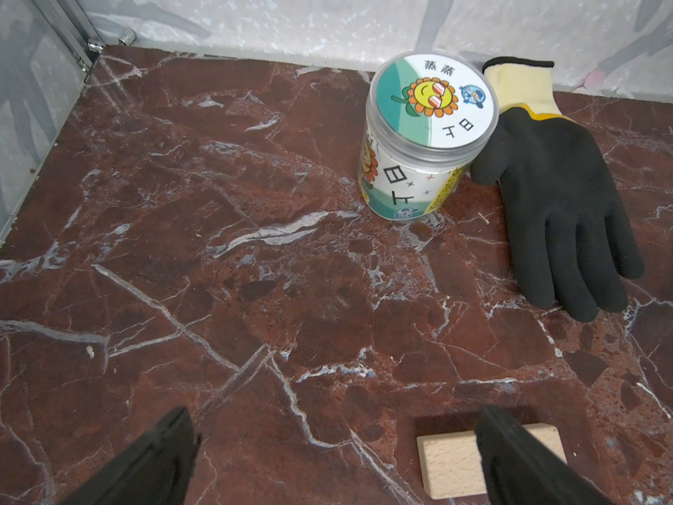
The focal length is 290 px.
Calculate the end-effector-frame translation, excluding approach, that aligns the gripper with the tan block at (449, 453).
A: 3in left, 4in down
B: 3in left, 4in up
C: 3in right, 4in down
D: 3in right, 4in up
C: 3in right, 4in down
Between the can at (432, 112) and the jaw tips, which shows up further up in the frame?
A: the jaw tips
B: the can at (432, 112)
B: the can at (432, 112)
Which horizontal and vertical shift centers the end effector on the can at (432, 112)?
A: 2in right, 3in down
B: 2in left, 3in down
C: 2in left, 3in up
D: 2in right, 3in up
D: 2in right, 3in up
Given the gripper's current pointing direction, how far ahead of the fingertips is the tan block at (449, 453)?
2in
